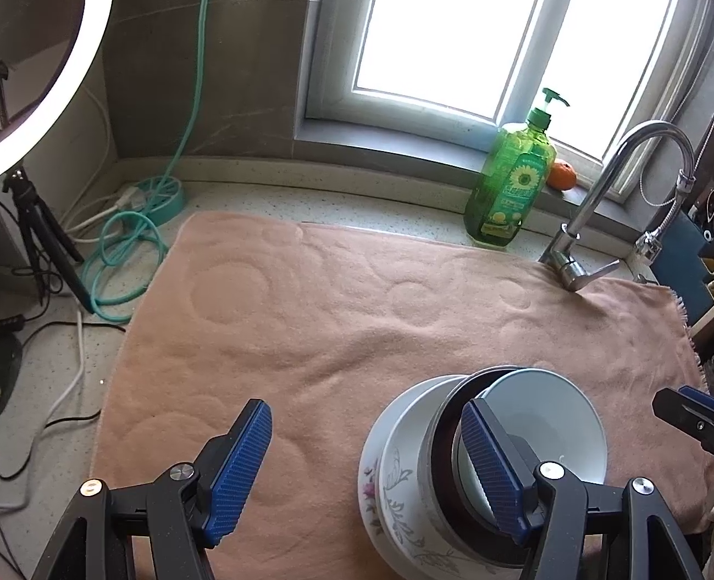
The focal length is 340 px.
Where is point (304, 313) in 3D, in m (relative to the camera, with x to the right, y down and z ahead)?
(-0.055, 0.024, 0.350)

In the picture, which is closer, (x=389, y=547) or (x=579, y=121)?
(x=389, y=547)

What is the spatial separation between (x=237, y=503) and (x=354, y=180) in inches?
21.19

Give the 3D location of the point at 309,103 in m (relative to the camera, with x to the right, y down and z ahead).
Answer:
(-0.091, -0.351, 0.562)

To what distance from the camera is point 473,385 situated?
0.204m

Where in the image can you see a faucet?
(602, 187)

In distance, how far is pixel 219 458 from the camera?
7.8 centimetres

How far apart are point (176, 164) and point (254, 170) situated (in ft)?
0.496

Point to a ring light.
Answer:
(16,60)

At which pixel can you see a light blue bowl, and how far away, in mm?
(549, 417), 195 mm

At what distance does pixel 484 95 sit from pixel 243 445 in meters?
0.708

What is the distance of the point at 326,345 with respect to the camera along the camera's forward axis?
32.7 centimetres

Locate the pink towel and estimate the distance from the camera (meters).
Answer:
[346, 307], 0.363 meters

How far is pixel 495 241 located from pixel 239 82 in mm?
492

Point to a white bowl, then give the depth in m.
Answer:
(407, 445), 0.241 m

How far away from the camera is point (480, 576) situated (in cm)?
17.0

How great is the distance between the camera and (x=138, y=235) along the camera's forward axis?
0.427m

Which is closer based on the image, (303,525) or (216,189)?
(303,525)

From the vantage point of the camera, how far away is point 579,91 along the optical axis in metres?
0.541

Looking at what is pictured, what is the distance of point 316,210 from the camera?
0.530 m

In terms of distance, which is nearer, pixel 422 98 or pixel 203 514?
pixel 203 514

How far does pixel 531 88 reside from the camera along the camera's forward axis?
51.1cm

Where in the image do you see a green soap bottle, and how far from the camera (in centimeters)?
(511, 181), 44.9 centimeters
